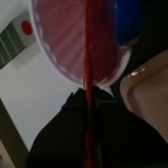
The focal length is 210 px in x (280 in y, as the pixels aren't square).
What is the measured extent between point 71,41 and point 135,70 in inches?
4.15

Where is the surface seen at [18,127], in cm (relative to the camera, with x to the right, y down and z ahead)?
(-15.8, 7.8, 51.0)

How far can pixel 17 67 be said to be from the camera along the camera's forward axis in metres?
0.425

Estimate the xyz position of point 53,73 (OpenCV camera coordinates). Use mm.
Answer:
(-53, -15, 377)

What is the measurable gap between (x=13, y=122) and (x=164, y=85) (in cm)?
36.9

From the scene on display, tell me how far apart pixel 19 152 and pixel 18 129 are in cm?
6.8

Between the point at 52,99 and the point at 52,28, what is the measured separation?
201 mm

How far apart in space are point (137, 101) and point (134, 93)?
0.43 inches

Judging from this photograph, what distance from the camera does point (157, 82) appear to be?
0.286 metres

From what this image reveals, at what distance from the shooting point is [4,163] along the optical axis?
2135 mm

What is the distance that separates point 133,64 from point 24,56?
8.32 inches

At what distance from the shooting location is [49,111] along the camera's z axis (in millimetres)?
425

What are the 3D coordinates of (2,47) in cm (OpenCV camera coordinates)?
(-13.9, -4.7, 35.6)

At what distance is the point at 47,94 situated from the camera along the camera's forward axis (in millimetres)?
410

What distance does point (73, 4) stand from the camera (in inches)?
8.99

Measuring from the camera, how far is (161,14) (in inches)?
9.88

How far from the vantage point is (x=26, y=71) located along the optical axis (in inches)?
16.32

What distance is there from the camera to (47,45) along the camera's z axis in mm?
215
